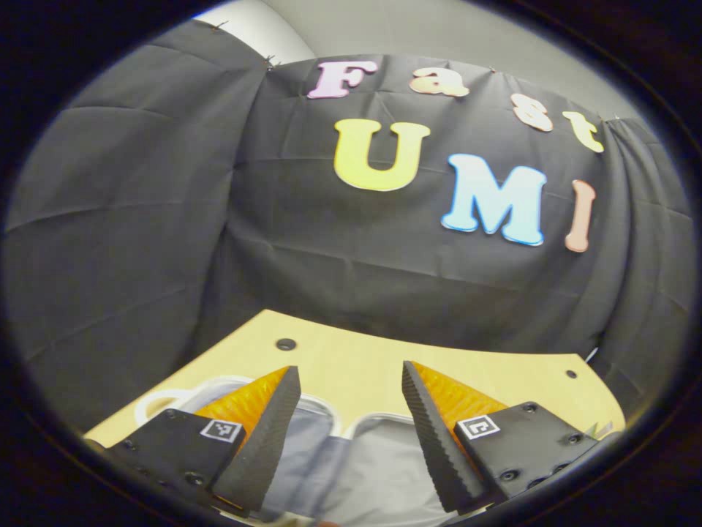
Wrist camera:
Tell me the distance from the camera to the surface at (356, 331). 37.7 inches
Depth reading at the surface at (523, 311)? 30.4 inches
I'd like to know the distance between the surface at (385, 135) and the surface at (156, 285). 45.6 inches
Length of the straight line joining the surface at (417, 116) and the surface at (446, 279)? 30.5 inches
